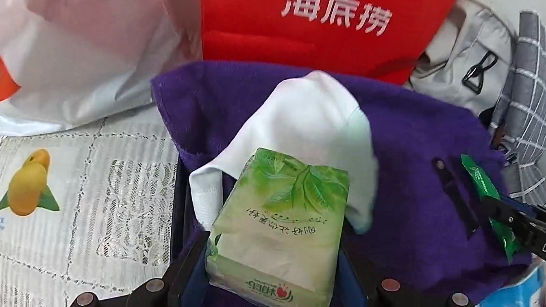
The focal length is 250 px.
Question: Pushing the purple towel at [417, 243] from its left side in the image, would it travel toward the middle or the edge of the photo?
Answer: the edge

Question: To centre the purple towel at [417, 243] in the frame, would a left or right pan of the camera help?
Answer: right

